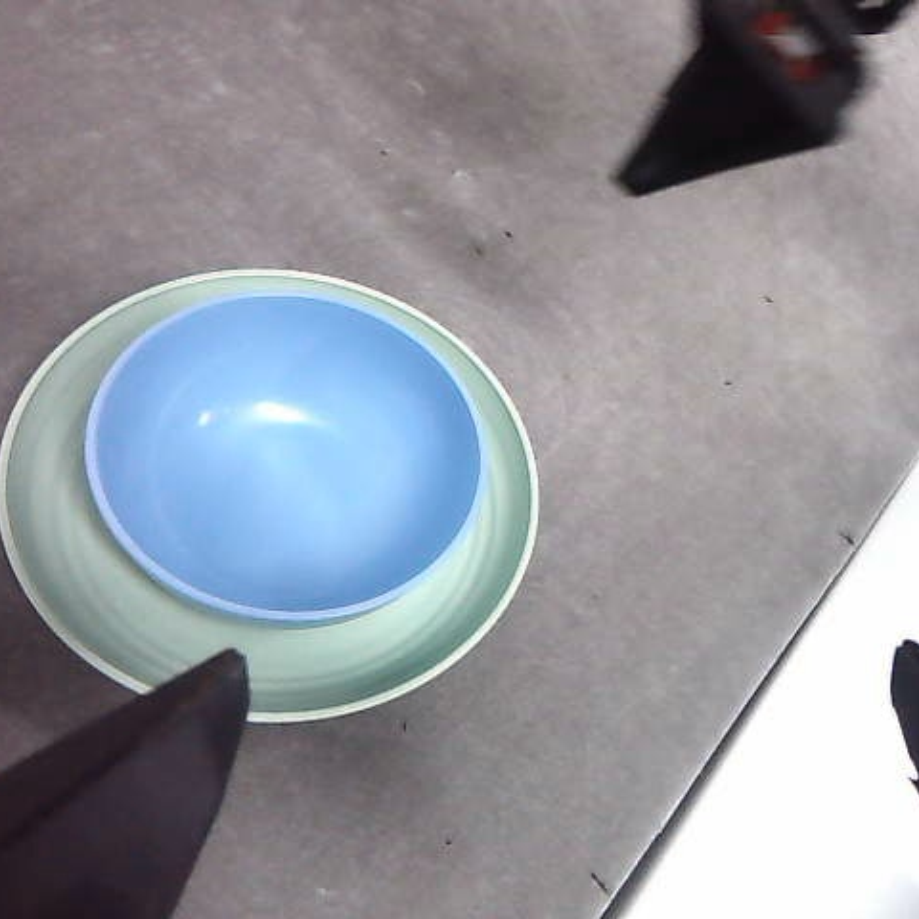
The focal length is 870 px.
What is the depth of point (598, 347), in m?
0.47
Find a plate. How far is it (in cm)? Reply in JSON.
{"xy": [491, 517], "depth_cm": 37.8}
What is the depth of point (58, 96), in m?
0.43
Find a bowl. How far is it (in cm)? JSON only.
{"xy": [282, 448], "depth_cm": 36.7}
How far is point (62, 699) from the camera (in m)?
0.30
